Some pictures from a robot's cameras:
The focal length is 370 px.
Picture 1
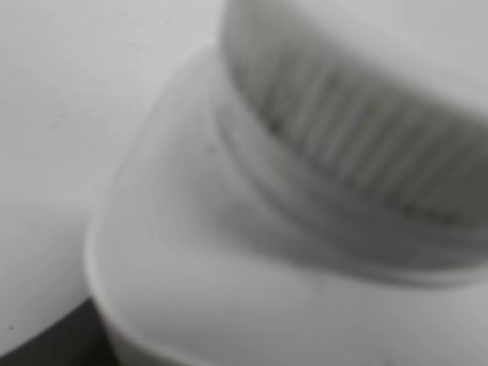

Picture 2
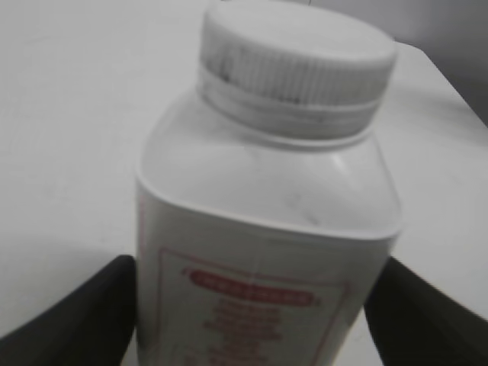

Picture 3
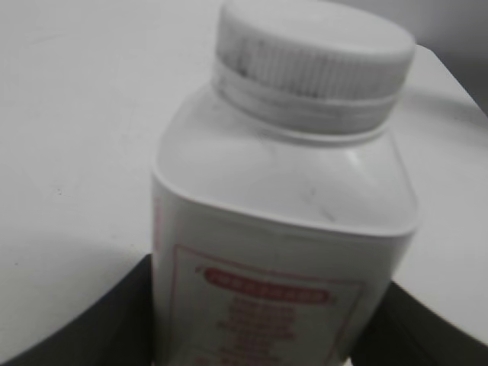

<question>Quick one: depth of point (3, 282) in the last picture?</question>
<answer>14.5cm</answer>
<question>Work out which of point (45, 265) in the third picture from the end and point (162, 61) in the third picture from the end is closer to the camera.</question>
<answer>Point (45, 265) in the third picture from the end</answer>
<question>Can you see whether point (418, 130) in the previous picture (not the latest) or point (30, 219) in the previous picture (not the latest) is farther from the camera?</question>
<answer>Point (418, 130) in the previous picture (not the latest)</answer>
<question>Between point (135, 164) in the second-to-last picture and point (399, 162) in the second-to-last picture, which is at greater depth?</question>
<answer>Point (399, 162) in the second-to-last picture</answer>
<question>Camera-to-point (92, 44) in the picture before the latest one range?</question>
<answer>34.4cm</answer>
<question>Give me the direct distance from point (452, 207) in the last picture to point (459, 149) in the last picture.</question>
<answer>9.2cm</answer>
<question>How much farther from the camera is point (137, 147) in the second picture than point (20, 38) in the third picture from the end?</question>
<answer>4.7cm</answer>
